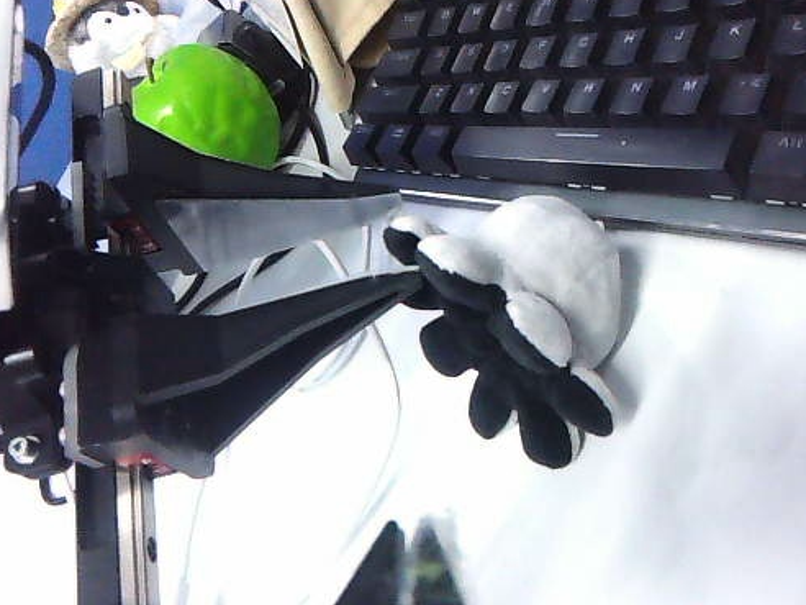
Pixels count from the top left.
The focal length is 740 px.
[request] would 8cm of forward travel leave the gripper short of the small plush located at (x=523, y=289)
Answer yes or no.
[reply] yes
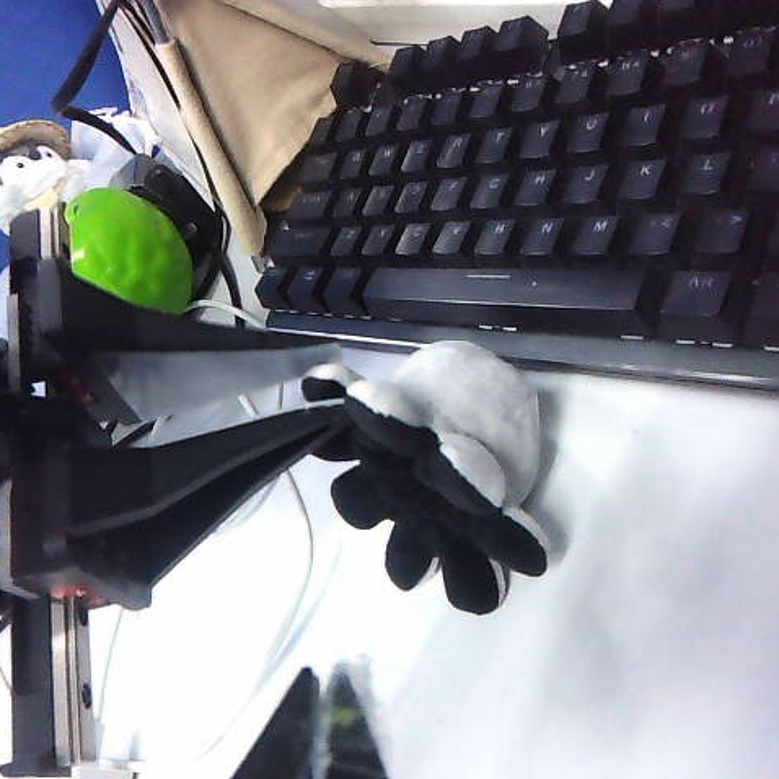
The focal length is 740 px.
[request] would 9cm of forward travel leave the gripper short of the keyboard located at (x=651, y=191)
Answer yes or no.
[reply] yes
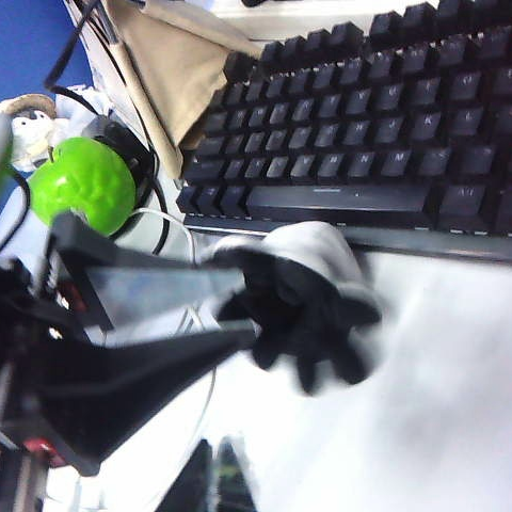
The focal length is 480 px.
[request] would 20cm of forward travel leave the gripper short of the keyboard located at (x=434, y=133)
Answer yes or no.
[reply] no
